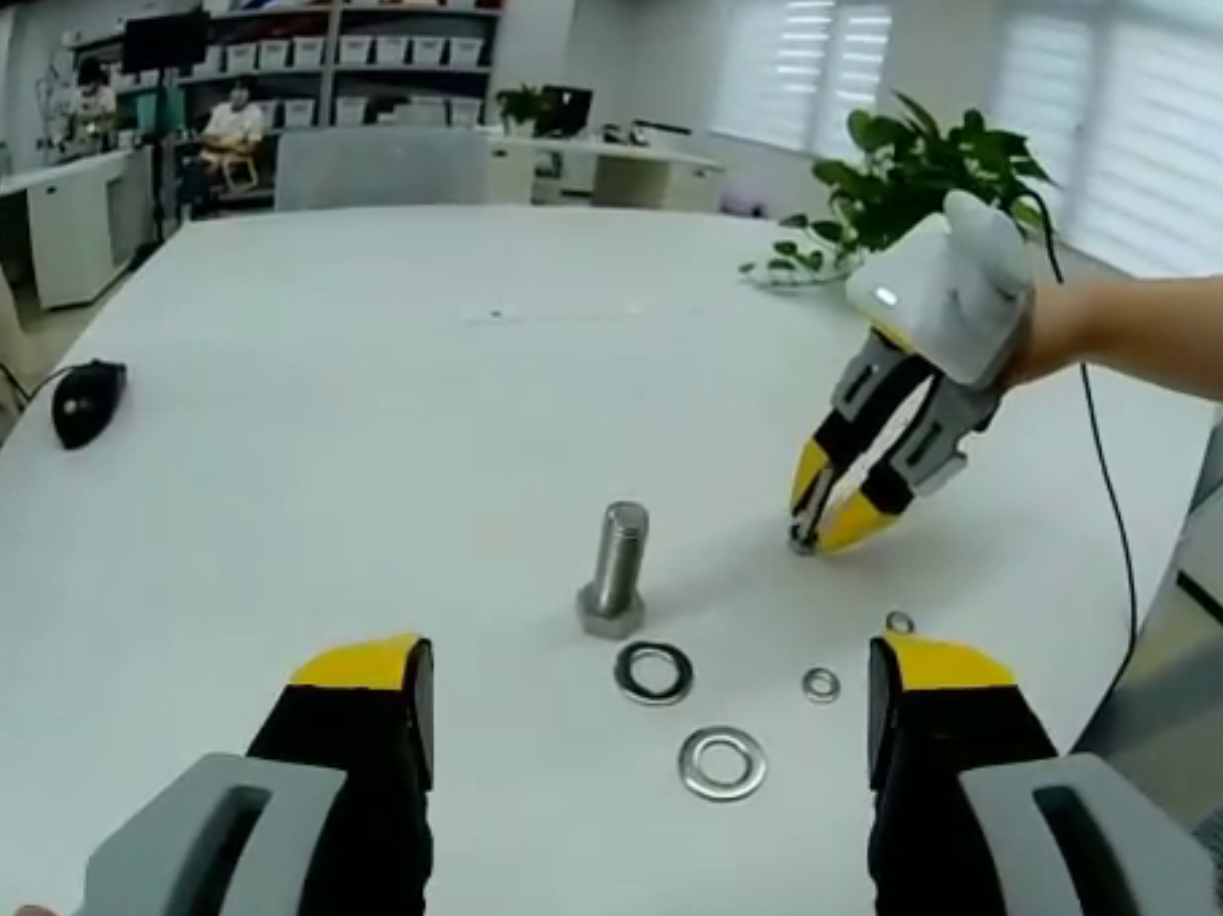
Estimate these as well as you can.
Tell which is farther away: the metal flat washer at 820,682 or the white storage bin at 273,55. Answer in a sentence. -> The more distant is the white storage bin.
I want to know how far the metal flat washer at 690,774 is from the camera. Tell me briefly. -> 19.2 cm from the camera.
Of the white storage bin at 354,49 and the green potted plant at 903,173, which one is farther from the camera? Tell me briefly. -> the white storage bin
